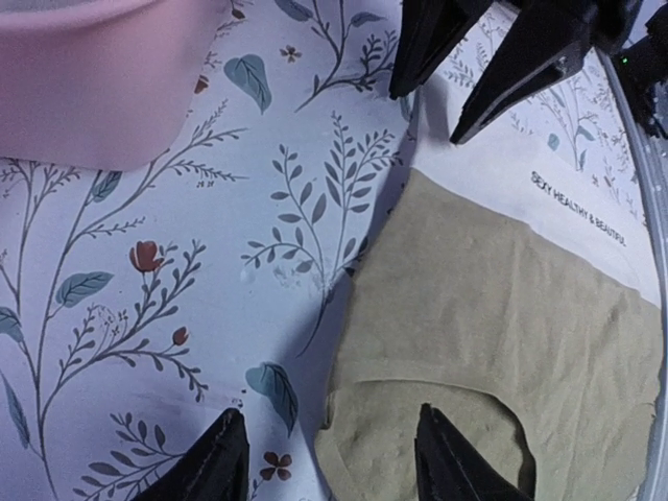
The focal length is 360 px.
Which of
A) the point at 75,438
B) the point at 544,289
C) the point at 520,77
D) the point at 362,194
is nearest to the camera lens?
the point at 75,438

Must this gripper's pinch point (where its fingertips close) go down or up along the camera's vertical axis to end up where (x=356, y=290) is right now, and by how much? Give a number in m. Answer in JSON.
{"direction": "up", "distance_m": 0.035}

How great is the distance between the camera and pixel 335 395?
123mm

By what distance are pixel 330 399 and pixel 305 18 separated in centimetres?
18.5

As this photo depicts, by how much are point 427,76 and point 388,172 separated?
0.060m

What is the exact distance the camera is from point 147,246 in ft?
0.377

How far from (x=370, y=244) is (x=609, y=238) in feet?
0.668

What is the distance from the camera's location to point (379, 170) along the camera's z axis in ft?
0.504

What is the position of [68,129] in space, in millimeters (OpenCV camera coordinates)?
(-76, -33, 80)

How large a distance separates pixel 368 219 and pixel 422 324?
1.91 inches

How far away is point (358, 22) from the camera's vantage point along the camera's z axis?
6.96 inches

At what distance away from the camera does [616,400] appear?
17.7 cm

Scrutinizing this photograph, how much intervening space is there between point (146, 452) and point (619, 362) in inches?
11.11

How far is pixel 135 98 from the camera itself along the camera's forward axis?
0.253 ft

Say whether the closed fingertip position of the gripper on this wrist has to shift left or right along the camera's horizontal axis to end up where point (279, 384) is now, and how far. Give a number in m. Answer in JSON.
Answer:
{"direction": "left", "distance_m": 0.019}

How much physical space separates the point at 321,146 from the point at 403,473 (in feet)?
0.463

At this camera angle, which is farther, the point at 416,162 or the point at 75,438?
the point at 416,162

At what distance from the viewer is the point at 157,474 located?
95 millimetres

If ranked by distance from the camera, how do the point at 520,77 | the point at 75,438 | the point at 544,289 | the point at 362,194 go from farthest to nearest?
the point at 544,289
the point at 362,194
the point at 520,77
the point at 75,438

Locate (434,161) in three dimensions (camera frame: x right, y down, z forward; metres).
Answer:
(0.050, -0.041, 0.165)

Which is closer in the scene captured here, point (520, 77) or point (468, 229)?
point (520, 77)

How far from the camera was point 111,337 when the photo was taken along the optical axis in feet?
0.338

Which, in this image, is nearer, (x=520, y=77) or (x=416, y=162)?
(x=520, y=77)

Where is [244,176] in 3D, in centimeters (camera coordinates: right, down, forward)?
(-3.3, -2.6, 13.3)

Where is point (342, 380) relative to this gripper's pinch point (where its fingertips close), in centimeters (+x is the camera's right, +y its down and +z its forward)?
(0.4, -0.2, 3.2)

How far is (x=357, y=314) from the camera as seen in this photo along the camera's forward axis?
5.25 inches

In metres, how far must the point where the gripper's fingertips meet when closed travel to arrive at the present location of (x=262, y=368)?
0.035
